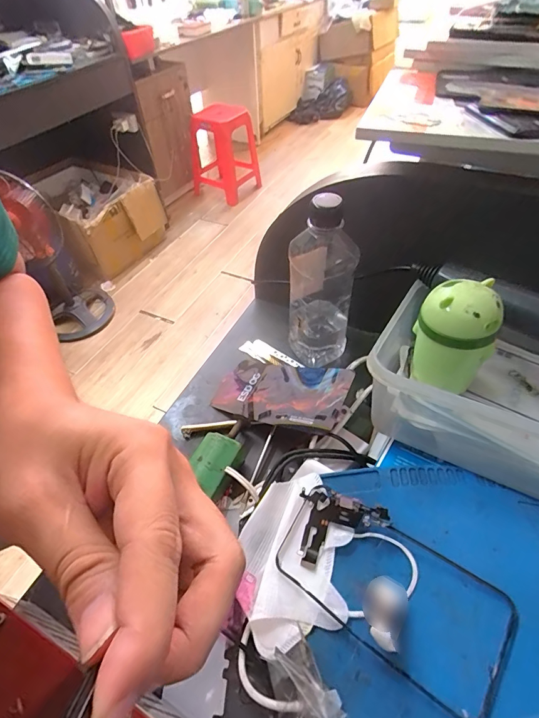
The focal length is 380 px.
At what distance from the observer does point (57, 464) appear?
156 millimetres

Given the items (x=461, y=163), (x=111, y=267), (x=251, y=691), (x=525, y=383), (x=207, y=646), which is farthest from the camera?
(x=111, y=267)

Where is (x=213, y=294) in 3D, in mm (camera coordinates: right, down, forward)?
(-275, -315, 1860)

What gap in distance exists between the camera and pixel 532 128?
0.967 feet

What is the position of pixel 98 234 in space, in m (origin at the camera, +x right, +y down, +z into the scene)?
(-0.788, -0.577, 1.748)

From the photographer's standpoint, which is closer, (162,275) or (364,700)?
(364,700)

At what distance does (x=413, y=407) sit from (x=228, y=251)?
6.419ft

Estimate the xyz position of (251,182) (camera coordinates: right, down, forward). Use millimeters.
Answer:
(-122, -1202, 2580)

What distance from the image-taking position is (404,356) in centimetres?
36.6

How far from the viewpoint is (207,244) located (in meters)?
2.121

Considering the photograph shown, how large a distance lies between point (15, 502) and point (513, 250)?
449 millimetres

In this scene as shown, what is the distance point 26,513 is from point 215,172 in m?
2.596

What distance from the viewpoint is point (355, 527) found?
28.9 cm

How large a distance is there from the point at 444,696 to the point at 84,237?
6.259 ft

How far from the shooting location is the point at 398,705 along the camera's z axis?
230mm

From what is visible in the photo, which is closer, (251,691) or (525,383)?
(251,691)

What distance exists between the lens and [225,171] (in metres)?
2.363

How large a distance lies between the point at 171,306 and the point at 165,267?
235mm

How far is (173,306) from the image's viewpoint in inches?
73.49

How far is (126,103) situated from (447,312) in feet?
7.142

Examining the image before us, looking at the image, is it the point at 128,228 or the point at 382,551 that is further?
the point at 128,228

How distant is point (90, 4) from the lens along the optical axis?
1.621 metres

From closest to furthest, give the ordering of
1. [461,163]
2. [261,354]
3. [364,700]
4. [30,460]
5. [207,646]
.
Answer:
[207,646] → [30,460] → [364,700] → [461,163] → [261,354]
